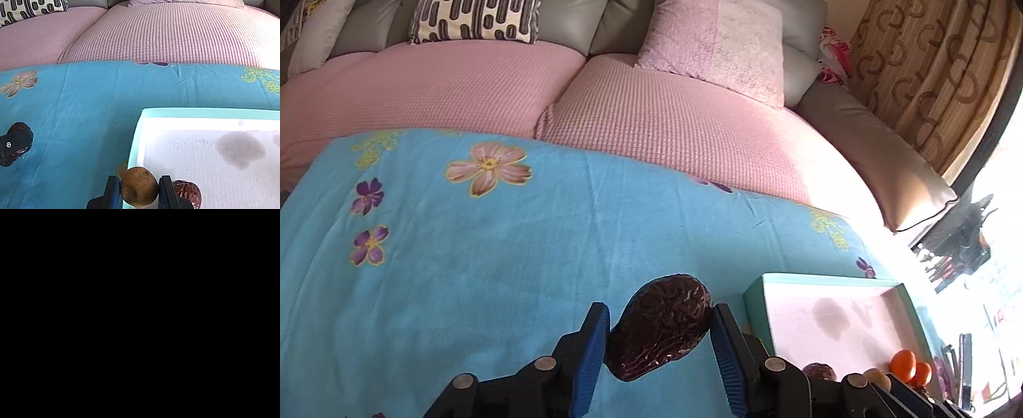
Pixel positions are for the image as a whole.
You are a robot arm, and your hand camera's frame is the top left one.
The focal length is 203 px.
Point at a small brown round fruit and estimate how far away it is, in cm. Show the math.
Pixel: (139, 191)
Edge pixels: (138, 166), (138, 207)
Size in the image = 207 - 166 = 41 px
True size ≈ 2.5 cm
Depth = focal length × true size / size in the image = 203 × 2.5 / 41 = 12.4 cm
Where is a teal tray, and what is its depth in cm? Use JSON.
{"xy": [237, 113], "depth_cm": 20.9}
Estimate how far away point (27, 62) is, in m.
0.438
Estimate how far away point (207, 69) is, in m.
0.308
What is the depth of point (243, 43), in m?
0.370
